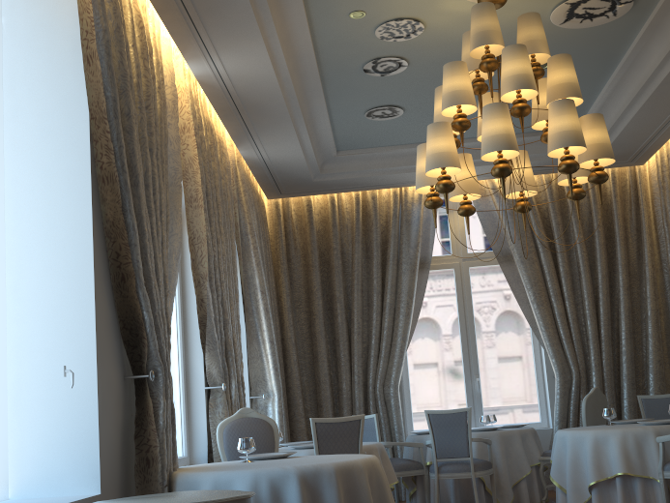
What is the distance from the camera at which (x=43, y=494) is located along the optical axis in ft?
15.6

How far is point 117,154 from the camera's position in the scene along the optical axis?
205 inches

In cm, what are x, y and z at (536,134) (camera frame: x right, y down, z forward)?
(242, -140, 1046)

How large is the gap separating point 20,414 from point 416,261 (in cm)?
705

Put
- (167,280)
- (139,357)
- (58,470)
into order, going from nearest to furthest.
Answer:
(58,470)
(139,357)
(167,280)

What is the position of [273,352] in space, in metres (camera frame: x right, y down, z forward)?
(-0.71, 1.16, 9.82)

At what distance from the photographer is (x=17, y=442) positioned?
4.82 meters

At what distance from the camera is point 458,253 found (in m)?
11.7

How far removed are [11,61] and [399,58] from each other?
12.5 ft

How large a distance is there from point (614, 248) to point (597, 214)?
53cm

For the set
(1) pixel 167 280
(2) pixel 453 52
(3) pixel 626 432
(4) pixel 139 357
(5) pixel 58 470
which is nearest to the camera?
(5) pixel 58 470

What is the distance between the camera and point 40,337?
16.2 feet

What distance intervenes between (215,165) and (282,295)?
344 cm

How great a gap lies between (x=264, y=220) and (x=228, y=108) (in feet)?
9.66

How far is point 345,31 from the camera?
7357 millimetres

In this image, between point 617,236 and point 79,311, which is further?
point 617,236

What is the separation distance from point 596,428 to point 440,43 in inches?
149

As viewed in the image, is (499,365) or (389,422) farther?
(499,365)

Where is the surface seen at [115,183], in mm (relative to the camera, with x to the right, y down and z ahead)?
(-1316, -408, 5127)

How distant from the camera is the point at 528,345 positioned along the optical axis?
1776 centimetres

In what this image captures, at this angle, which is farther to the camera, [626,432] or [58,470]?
[626,432]

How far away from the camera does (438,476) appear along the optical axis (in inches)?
338

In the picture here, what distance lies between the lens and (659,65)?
26.7ft
